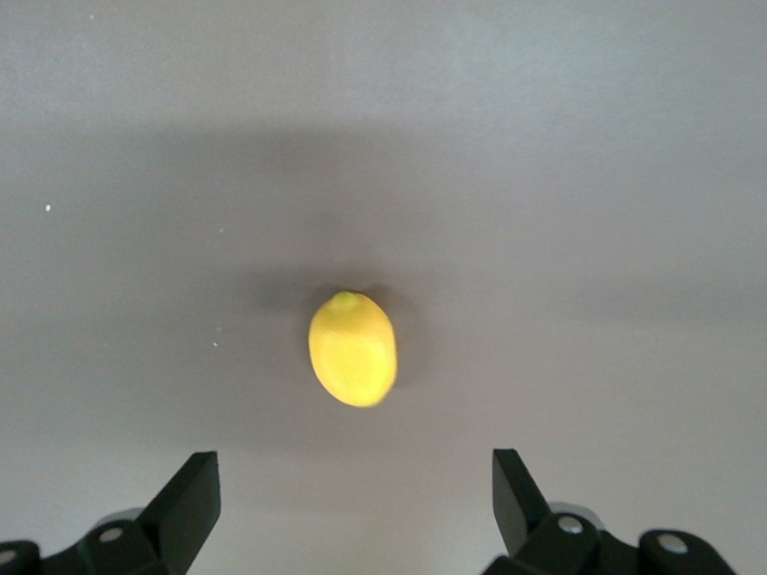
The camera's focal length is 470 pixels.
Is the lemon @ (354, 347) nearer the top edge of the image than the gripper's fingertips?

Yes.

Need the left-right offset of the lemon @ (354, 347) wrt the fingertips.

It's 0.4 inches left.

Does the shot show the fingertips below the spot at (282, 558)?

No.

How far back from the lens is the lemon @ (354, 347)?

Close to 12.5 inches.

